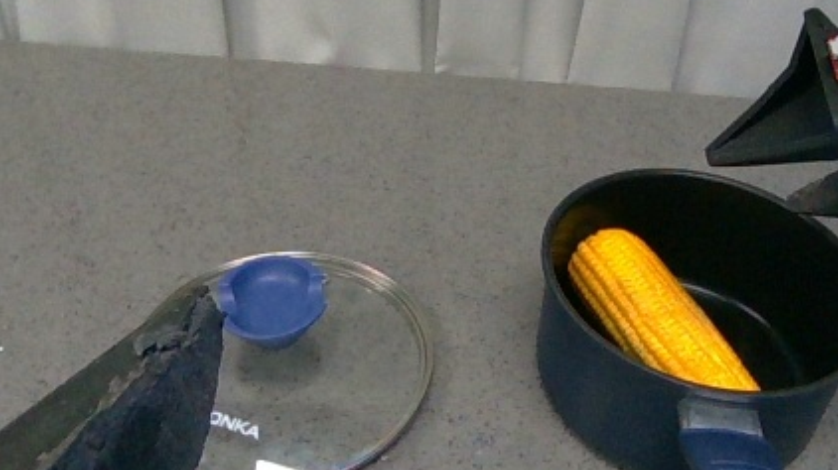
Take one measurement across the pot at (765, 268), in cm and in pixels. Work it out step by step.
True size ≈ 13.1 cm
Opposite edges: (541, 372), (819, 420)
Apparent size = √((819 − 541)² + (420 − 372)²) = 282 px
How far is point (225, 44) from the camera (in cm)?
74.5
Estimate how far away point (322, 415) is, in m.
0.407
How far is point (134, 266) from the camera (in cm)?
49.8
